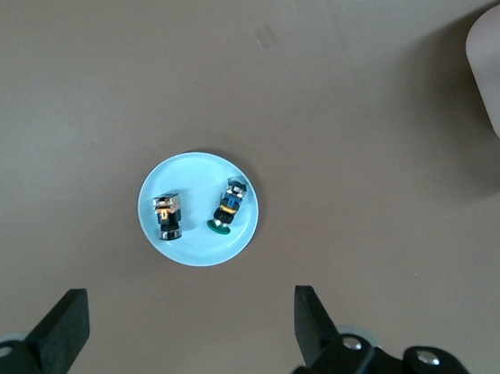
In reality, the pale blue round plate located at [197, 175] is 18.6 centimeters wide.
